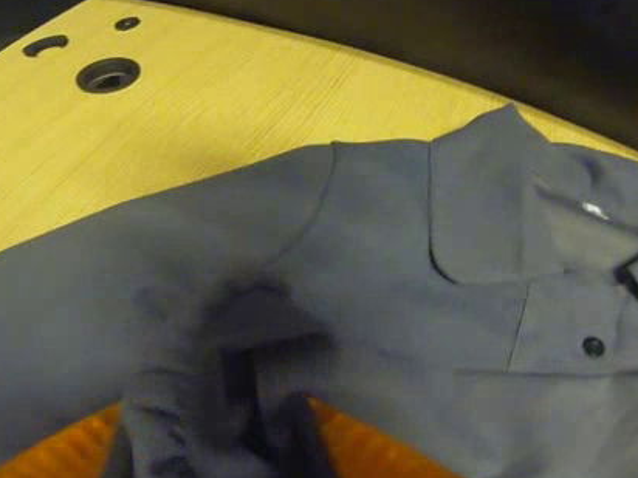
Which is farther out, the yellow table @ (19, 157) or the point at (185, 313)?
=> yellow table @ (19, 157)
